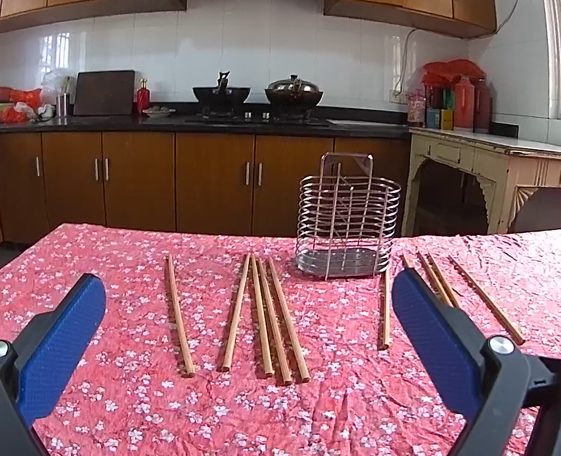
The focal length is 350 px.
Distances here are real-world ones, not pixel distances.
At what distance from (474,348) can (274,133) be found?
1559 mm

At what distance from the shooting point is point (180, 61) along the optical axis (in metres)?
1.899

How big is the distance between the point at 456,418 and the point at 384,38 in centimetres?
228.0

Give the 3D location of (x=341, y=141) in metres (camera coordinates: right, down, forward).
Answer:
(0.293, -0.405, 1.601)

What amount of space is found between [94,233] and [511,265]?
75.4 centimetres

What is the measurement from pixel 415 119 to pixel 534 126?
80.7 centimetres

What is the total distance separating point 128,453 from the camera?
7.65 inches

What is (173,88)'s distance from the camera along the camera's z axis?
76.74 inches

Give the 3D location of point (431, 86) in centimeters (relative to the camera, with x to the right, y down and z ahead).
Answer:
(100.9, -87.9, 197.5)

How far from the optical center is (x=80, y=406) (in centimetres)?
22.3

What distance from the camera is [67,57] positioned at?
179.4 centimetres

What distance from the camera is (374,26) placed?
1.930 metres

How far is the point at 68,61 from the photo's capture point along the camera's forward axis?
1.805 m

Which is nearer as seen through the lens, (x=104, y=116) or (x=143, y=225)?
(x=143, y=225)

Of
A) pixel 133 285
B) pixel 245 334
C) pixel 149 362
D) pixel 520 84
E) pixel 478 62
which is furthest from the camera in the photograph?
pixel 478 62

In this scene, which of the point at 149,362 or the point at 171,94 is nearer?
the point at 149,362

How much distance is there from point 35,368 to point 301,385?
26.2 centimetres

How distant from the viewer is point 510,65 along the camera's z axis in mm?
1623

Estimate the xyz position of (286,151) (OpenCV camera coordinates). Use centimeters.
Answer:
(2.8, -35.7, 159.2)

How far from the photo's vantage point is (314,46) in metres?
1.946

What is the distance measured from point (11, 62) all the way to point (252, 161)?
201.1 centimetres

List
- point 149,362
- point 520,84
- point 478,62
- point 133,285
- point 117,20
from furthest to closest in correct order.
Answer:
point 478,62, point 117,20, point 520,84, point 133,285, point 149,362
